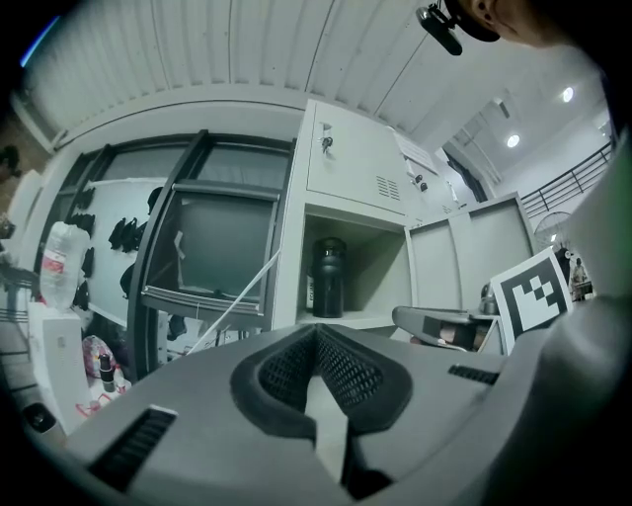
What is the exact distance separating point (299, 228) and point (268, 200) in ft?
3.159

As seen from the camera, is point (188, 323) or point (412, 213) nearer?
point (412, 213)

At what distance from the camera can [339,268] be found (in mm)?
346

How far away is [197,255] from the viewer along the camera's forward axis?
101.1cm

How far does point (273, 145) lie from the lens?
134.8 cm

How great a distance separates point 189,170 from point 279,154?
0.914m

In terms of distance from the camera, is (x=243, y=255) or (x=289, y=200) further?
(x=243, y=255)

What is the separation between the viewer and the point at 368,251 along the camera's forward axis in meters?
0.520

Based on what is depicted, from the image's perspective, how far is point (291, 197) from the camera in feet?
0.882

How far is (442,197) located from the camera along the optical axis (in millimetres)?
454

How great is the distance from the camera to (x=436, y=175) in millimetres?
497

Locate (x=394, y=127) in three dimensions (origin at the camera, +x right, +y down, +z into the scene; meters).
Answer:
(0.926, -1.455, 1.334)

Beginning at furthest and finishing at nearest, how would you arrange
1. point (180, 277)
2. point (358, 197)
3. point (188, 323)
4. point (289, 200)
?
1. point (188, 323)
2. point (180, 277)
3. point (358, 197)
4. point (289, 200)

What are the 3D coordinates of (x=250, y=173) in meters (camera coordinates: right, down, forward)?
(-0.640, -0.769, 1.301)

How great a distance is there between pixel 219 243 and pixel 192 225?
0.299m

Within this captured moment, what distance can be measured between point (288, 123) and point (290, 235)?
4.895ft

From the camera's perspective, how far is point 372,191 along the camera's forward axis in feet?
1.106

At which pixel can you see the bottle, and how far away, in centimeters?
(328, 278), 33.8 centimeters
